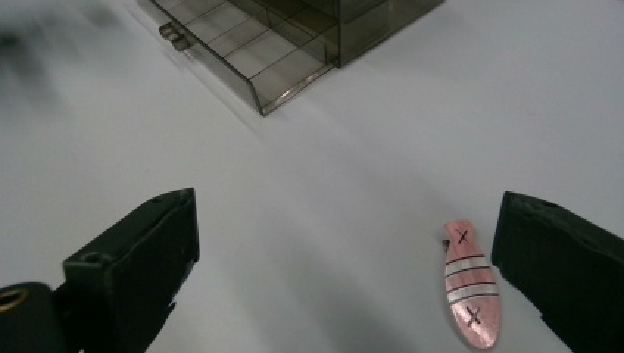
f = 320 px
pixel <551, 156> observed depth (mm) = 185
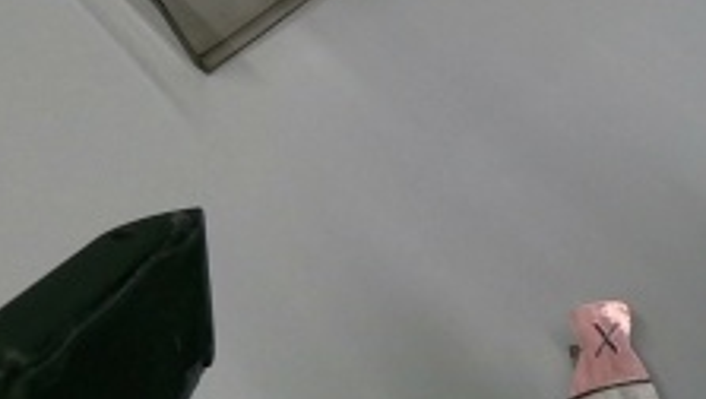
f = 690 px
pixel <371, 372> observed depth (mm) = 163
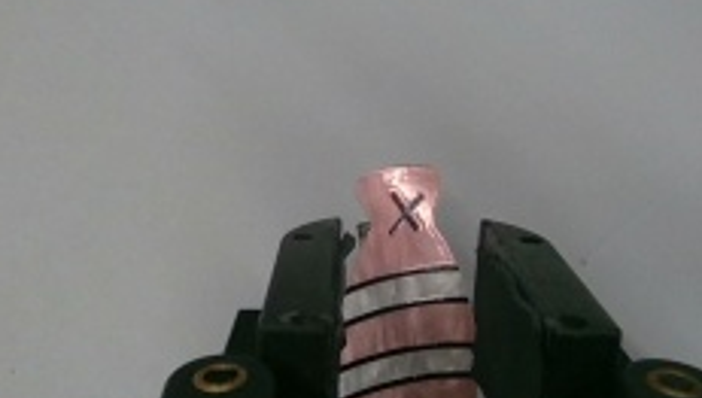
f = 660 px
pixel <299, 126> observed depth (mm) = 147
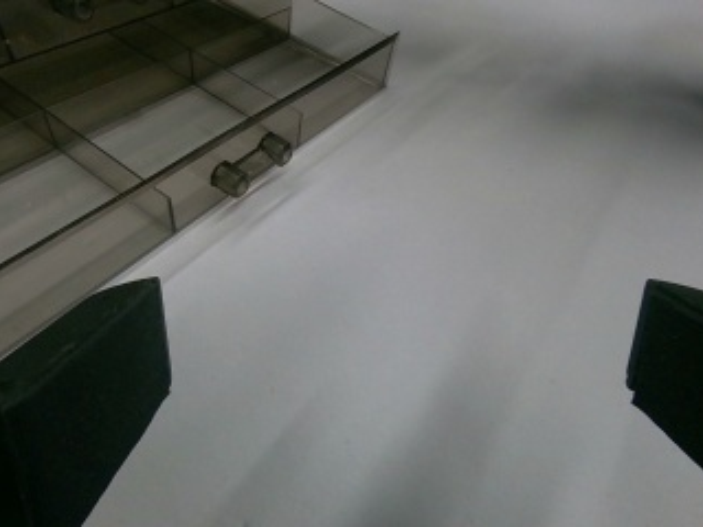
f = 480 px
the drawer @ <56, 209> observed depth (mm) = 176
